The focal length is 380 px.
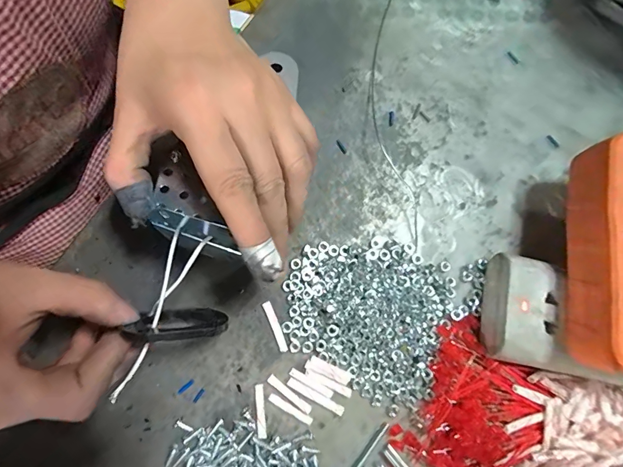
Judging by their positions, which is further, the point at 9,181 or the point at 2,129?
the point at 9,181

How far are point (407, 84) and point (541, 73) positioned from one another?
0.10m

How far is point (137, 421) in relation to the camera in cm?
21.9

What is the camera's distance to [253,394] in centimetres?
23.0

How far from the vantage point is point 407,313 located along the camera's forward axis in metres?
0.24

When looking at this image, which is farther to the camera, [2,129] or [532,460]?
[532,460]

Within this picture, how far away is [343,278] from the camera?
24.1 centimetres

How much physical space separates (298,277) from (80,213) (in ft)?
0.68

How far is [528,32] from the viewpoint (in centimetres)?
29.7

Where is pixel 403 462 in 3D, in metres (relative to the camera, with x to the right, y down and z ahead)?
(0.053, 0.136, 0.231)

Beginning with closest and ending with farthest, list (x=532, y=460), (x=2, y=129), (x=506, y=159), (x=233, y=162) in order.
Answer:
(x=233, y=162), (x=2, y=129), (x=532, y=460), (x=506, y=159)

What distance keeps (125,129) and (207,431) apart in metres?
0.18

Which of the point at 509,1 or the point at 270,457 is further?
the point at 509,1

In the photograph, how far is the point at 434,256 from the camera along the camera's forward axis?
26.0 centimetres

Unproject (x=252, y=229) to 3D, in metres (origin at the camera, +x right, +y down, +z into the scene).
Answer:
(-0.027, -0.002, 0.169)

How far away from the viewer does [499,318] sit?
0.23 m

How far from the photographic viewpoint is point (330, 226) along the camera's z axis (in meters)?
0.25

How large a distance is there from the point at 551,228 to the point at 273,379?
0.681ft

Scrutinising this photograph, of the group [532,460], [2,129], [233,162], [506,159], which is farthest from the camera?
[506,159]

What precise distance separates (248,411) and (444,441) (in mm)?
118

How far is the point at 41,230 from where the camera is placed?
0.29 m

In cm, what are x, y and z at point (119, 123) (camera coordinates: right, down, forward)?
(-9.4, -5.4, 17.6)

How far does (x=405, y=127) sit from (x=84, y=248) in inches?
9.11
